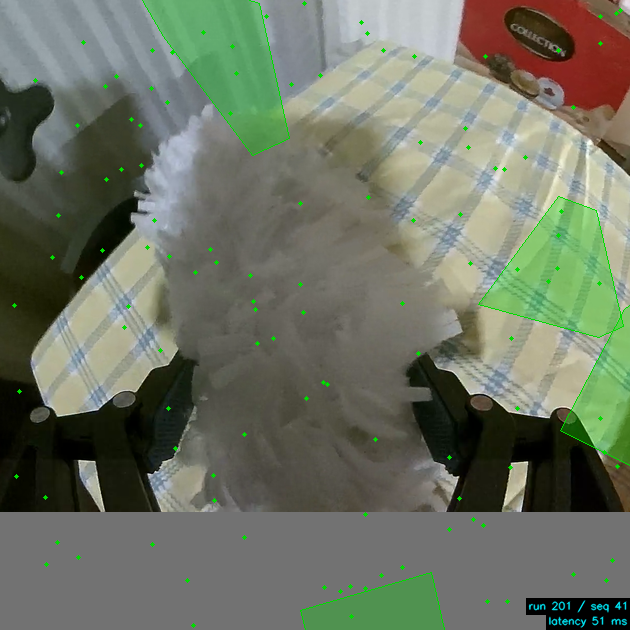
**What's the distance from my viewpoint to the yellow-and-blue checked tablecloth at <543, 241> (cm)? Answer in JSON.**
{"answer_cm": 13.9}

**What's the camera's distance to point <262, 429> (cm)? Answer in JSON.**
{"answer_cm": 8.0}

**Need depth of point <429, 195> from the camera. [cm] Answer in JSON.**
{"answer_cm": 15.8}

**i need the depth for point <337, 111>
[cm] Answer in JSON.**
{"answer_cm": 19.6}

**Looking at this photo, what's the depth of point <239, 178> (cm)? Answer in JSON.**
{"answer_cm": 12.4}

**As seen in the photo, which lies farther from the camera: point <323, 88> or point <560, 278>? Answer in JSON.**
{"answer": "point <323, 88>"}

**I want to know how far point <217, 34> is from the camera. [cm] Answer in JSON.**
{"answer_cm": 26.7}

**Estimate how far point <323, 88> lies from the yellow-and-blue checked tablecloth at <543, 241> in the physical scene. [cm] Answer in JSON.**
{"answer_cm": 17.8}

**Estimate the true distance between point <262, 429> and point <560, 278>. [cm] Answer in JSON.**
{"answer_cm": 15.6}

